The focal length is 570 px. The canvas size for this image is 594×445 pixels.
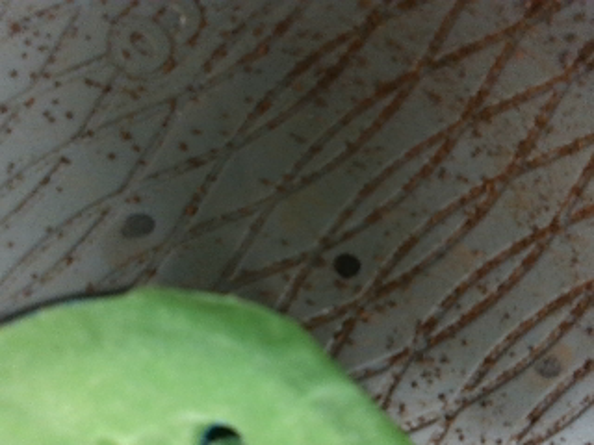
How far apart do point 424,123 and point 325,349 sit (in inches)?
1.41

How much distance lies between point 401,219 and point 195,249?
0.100ft

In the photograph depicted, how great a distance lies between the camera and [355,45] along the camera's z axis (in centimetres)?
8.3

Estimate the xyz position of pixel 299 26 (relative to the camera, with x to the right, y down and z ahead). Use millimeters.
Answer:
(-1, -29, 83)

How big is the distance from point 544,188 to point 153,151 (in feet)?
0.187

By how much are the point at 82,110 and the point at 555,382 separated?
7.9cm

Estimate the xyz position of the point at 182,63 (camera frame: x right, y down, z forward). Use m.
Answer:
(-0.018, -0.023, 0.083)

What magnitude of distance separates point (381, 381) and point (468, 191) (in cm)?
3.0

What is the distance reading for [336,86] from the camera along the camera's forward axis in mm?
83

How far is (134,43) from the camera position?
0.083 meters

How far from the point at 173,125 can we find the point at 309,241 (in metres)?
0.026

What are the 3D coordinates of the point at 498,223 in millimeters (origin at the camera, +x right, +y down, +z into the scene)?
(28, 0, 83)

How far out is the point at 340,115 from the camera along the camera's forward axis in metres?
0.083

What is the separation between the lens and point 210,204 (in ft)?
0.272

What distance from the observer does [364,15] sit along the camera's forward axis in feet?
0.273

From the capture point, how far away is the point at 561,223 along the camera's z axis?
0.082 metres

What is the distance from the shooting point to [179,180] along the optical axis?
8.3 cm

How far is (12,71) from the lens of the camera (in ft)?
0.274
